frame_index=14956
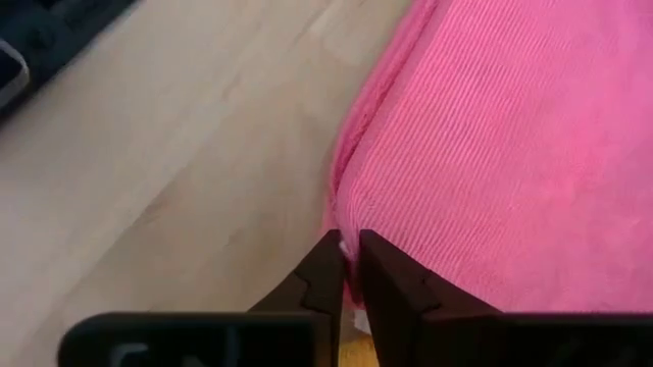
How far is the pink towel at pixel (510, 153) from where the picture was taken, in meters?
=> It's roughly 0.132 meters from the lens.
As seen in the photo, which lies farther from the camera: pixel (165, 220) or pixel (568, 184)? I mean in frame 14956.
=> I'd go with pixel (568, 184).
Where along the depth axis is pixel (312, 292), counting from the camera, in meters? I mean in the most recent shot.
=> About 0.065 meters from the camera.
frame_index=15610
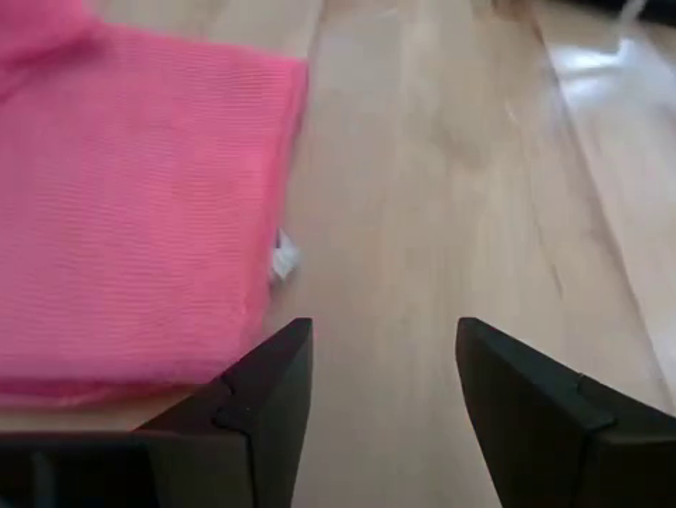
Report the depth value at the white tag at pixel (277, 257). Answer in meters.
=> 0.139 meters from the camera.
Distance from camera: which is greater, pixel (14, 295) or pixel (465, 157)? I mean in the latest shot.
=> Pixel (465, 157) is the more distant one.
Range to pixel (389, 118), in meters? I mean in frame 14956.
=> Around 0.129 meters.
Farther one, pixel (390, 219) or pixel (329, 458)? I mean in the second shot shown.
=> Pixel (390, 219).
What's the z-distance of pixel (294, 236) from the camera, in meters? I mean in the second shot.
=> The depth is 0.147 meters.
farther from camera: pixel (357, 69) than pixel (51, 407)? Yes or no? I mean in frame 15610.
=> yes
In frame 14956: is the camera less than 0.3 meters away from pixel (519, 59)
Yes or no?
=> yes
